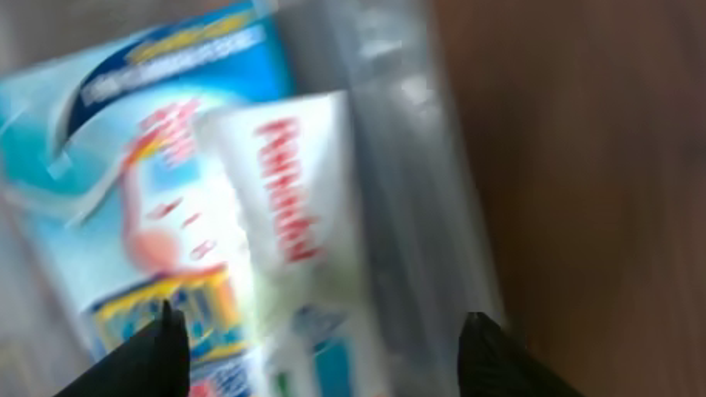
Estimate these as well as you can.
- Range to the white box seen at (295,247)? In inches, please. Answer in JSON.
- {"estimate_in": 7.0}
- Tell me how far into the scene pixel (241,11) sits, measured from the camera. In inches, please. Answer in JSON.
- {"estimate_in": 6.8}
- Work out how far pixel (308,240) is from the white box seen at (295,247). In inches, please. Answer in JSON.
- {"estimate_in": 0.2}
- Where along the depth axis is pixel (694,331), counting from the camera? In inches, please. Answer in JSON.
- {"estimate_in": 14.0}
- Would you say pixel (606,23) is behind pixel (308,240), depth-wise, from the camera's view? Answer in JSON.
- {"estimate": true}
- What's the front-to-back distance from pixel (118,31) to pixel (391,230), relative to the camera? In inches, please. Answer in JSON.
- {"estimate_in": 2.5}
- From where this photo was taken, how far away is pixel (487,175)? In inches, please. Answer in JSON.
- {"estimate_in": 10.7}
